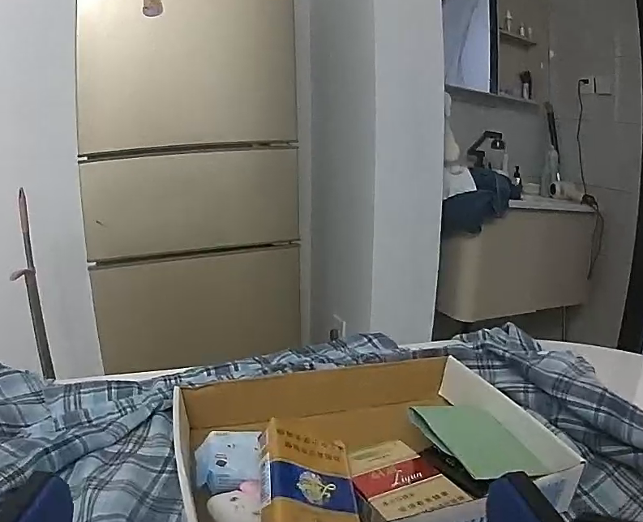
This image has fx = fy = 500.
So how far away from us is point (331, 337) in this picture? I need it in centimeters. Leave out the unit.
173.3
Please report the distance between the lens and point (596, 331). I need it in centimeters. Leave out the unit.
202.7
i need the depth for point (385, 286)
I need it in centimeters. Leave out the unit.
149.0
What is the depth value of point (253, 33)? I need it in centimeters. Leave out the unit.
110.6
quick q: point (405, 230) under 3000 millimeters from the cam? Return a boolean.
True
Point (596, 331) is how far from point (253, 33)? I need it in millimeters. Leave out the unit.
1887
